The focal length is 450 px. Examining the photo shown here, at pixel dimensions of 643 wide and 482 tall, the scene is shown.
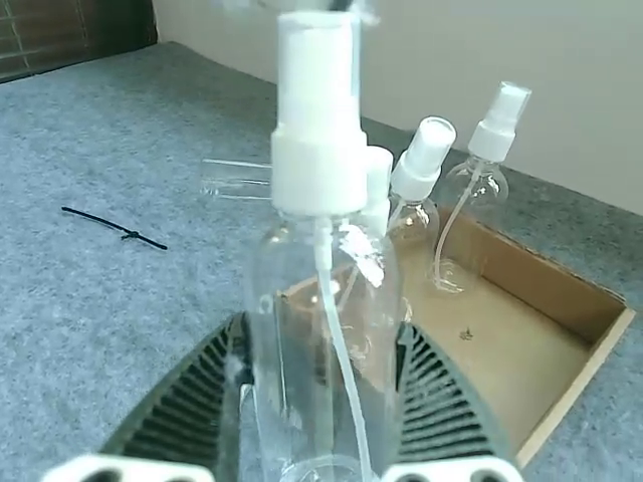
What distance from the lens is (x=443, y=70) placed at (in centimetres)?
46.8

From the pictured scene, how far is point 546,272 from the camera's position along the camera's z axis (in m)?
0.307

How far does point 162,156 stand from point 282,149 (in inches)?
15.78

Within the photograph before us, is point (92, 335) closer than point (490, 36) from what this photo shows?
Yes

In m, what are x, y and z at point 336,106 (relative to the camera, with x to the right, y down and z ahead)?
(0.001, -0.027, 0.092)

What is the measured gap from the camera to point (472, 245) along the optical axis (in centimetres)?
31.2

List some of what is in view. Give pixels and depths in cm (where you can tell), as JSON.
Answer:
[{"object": "black tie", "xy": [132, 234]}, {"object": "cardboard box", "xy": [522, 302], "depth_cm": 32.7}, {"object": "clear bottle", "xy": [300, 302]}]

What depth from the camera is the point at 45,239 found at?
0.352m

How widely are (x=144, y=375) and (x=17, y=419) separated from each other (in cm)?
6.6

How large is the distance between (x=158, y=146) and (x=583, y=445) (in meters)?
0.441

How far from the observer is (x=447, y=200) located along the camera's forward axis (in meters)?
0.310

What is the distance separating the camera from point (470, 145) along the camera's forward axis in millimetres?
274

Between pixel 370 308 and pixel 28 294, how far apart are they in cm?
29.7

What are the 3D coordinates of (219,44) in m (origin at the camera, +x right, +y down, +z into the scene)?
(-0.160, -0.276, 0.637)

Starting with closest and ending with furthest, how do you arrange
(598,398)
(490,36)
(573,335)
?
(598,398) → (573,335) → (490,36)

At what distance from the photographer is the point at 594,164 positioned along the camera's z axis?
42.7 cm

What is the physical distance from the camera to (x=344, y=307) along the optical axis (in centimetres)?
10.5

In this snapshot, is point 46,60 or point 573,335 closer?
point 573,335
